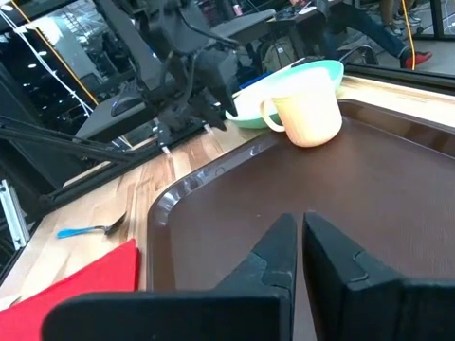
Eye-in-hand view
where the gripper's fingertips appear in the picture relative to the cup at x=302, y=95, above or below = below
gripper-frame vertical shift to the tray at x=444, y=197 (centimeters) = down: 6.7
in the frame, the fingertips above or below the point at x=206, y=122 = below
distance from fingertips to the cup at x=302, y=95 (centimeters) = 32.1
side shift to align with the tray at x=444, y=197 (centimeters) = right: 15.4
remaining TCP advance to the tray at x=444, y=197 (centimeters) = 16.4
